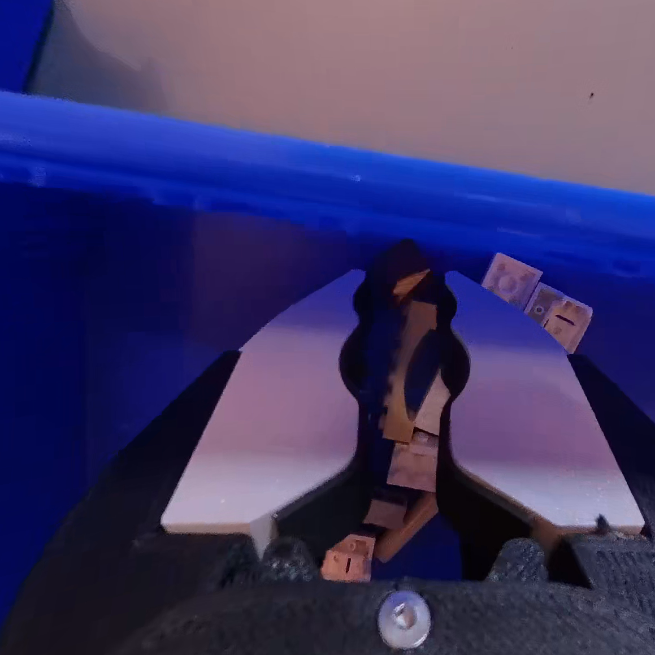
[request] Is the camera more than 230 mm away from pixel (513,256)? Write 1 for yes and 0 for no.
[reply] 0
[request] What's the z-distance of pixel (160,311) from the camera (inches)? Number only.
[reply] 6.4
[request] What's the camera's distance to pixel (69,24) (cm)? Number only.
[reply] 14.2
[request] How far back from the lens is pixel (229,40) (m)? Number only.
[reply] 0.136
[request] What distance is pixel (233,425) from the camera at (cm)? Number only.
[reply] 8.3
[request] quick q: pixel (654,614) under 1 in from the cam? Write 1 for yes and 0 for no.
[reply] 0
